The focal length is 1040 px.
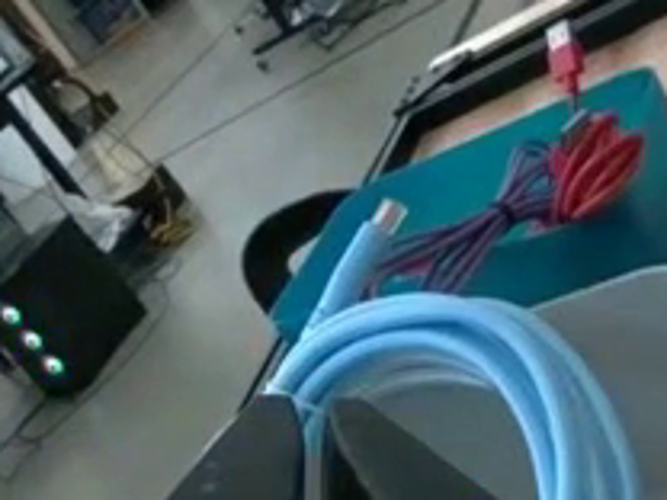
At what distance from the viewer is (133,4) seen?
5.396 meters

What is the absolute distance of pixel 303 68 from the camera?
5431 millimetres

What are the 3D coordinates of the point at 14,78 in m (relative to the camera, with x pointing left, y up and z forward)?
(1.406, 0.753, 4.461)

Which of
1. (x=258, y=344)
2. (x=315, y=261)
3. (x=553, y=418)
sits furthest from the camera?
(x=258, y=344)

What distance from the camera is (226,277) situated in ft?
12.694

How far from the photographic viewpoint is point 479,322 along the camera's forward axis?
0.312m

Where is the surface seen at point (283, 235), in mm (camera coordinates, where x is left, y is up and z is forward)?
(36, 10, 717)

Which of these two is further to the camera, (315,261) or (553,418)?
(315,261)

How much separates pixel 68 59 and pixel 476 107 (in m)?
4.715

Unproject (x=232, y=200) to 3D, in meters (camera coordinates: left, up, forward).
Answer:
(0.458, 0.219, 4.592)

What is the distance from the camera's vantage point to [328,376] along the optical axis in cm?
33.7

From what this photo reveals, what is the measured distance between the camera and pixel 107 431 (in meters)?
3.326

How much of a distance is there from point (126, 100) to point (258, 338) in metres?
2.458

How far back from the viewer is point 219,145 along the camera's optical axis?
17.391ft

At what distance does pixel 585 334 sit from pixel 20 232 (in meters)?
3.794

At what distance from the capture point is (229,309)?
141.22 inches

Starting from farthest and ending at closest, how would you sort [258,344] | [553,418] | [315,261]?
1. [258,344]
2. [315,261]
3. [553,418]

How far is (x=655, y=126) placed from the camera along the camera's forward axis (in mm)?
471

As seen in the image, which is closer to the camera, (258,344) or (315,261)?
(315,261)

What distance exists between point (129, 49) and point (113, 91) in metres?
0.266

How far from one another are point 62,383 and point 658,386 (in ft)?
11.566

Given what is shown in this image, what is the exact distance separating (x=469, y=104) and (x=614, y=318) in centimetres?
50.1

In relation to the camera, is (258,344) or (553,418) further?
(258,344)
